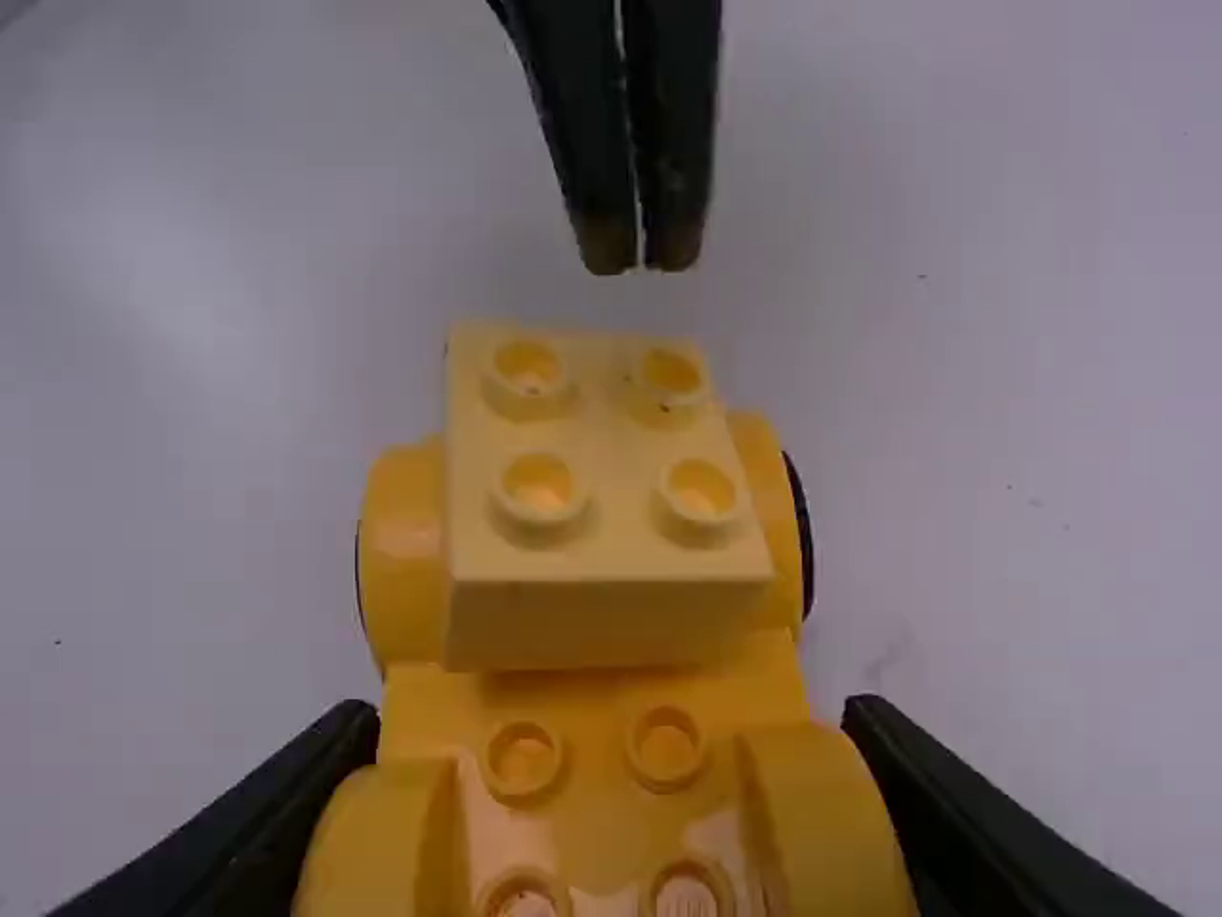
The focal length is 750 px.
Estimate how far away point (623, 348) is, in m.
0.09
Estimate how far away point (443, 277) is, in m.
0.18
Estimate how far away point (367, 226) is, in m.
0.20
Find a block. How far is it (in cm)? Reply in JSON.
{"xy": [604, 543], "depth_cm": 7.5}
